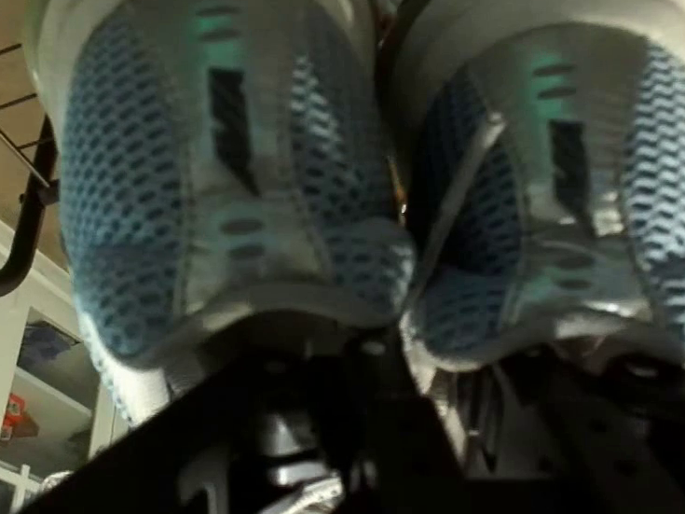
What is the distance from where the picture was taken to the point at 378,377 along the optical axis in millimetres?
118

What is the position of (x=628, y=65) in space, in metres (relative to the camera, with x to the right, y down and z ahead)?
(0.056, -0.038, 0.141)

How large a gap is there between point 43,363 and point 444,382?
230.8 cm

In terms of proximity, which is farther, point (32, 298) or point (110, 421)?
point (110, 421)

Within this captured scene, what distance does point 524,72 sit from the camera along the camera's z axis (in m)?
0.14

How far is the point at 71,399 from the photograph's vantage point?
2.18 metres

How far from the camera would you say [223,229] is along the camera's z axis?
0.12m

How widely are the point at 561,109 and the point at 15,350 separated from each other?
202.2cm

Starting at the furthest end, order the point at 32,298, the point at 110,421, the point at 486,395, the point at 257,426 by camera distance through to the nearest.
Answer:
the point at 110,421, the point at 32,298, the point at 486,395, the point at 257,426

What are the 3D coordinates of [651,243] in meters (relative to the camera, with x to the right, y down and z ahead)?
(0.056, -0.003, 0.130)

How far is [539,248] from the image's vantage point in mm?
128

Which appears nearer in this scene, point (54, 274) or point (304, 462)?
point (304, 462)

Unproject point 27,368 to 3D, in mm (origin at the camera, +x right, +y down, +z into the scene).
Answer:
(-1005, 357, 2108)

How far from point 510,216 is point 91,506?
0.289 feet

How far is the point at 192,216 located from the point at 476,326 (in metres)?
0.06

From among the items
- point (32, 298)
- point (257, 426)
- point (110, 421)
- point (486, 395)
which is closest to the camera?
point (257, 426)

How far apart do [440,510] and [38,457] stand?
221.0 cm

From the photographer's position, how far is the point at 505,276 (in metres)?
0.13

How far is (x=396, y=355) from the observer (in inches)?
4.99

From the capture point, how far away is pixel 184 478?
9.2cm

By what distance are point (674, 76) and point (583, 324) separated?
5.6cm

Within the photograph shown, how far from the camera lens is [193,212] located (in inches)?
4.74

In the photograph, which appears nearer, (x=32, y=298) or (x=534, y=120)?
(x=534, y=120)
